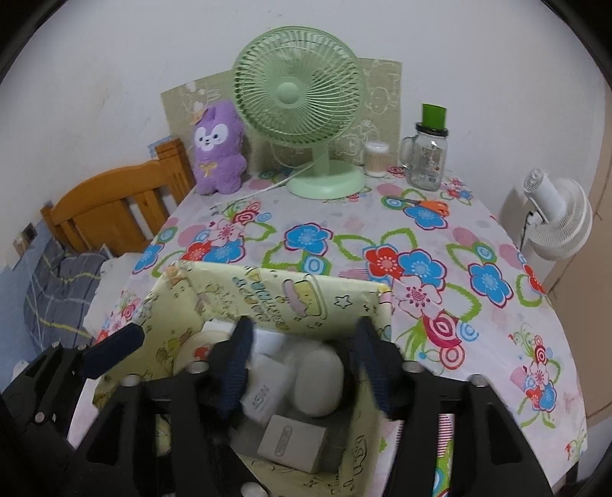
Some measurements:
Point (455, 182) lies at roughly 473 mm from the camera.
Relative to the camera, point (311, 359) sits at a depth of 182 mm.
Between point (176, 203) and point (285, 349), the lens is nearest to point (285, 349).
